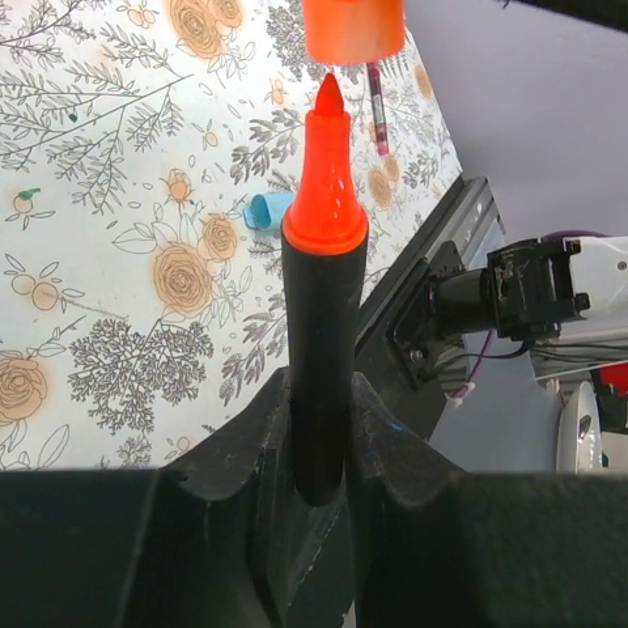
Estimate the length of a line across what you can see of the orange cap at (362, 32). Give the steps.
Real size ~ 1.4 cm
Edge pixels: (306, 32), (403, 32)
Apparent size = 403 - 306 = 97 px
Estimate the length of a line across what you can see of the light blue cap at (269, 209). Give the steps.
Real size ~ 2.4 cm
Edge pixels: (269, 192), (269, 229)
Apparent size = 229 - 192 = 37 px
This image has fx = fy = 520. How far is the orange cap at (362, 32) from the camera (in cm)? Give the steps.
Distance from the camera = focal length * real size / apparent size = 520 * 1.4 / 97 = 7.5 cm
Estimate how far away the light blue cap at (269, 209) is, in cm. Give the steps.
Distance from the camera = focal length * real size / apparent size = 520 * 2.4 / 37 = 33.7 cm
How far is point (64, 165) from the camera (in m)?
0.244
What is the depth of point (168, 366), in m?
0.272
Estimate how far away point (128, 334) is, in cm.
25.7
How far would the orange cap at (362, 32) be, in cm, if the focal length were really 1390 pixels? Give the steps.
Distance from the camera = focal length * real size / apparent size = 1390 * 1.4 / 97 = 20.1 cm
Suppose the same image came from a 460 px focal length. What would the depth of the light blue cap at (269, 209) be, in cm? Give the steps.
Distance from the camera = focal length * real size / apparent size = 460 * 2.4 / 37 = 29.8 cm
